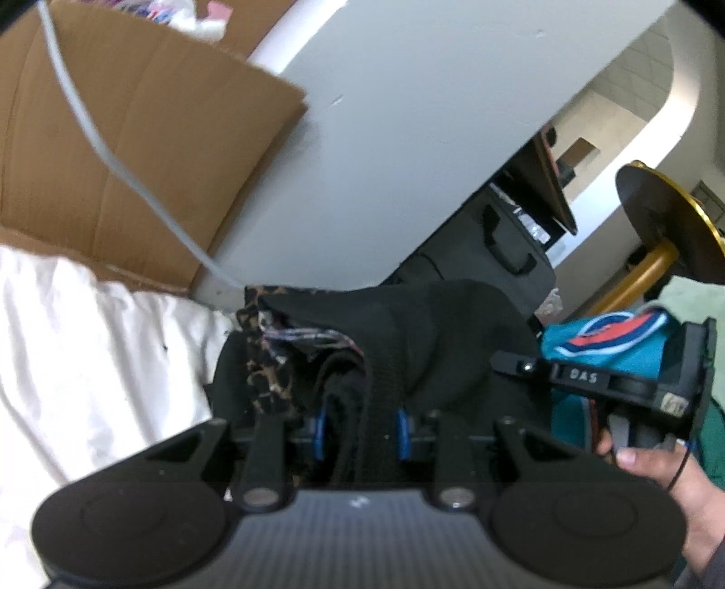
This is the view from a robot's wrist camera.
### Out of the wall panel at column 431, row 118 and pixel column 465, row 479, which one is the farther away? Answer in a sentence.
When the wall panel at column 431, row 118 and pixel column 465, row 479 are compared by camera distance, the farther is the wall panel at column 431, row 118.

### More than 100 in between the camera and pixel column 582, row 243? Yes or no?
no

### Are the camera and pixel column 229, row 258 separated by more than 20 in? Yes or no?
no

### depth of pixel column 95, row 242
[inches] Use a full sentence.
The camera's distance to pixel column 95, row 242 comes out to 9 in.

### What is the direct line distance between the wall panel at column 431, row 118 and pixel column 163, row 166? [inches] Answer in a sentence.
The straight-line distance between the wall panel at column 431, row 118 and pixel column 163, row 166 is 9 in.

